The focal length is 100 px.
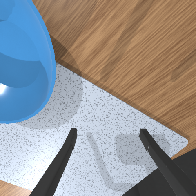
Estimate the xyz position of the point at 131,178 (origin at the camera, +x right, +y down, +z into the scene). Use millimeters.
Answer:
(63, 153, 195)

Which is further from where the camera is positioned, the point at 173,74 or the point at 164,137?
the point at 164,137

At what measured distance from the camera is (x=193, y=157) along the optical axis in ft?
4.20

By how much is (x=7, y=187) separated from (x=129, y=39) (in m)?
0.37

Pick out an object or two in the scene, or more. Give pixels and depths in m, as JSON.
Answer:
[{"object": "bowl", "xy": [6, 61], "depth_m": 0.113}]

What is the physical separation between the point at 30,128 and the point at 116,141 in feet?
0.45

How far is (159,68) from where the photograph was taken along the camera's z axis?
122mm

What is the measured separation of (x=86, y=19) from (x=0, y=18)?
0.278 ft

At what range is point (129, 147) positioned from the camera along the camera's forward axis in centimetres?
16.5

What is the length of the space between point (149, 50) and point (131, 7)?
0.148ft

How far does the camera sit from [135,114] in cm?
14.2

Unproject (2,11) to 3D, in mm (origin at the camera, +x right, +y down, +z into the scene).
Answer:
(-90, -82, 93)

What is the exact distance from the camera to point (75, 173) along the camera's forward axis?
0.19 meters

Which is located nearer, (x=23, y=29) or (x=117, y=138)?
(x=23, y=29)

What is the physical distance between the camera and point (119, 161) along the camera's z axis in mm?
178

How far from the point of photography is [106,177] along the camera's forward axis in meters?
0.20

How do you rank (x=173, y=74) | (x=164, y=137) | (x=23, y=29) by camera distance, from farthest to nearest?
(x=164, y=137) > (x=173, y=74) > (x=23, y=29)

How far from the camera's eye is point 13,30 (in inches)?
4.01
